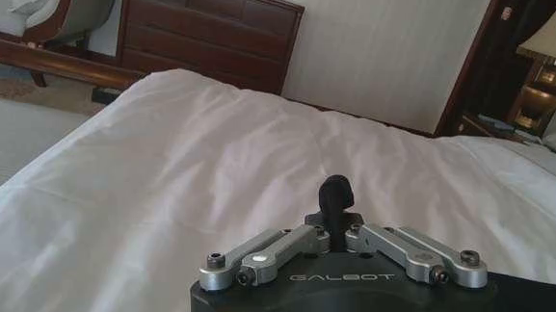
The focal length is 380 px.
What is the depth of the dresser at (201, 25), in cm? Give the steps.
Real span ≈ 114.7 cm
Opposite edges: (121, 12), (294, 41)
Span in pixels = √((294 − 121)² + (41 − 12)²) = 175 px
Depth = focal length × real span ÷ span in pixels = 380 × 114.7 ÷ 175 = 249.1 cm
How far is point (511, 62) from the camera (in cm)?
321.5
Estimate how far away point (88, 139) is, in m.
0.637
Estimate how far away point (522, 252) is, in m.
0.731
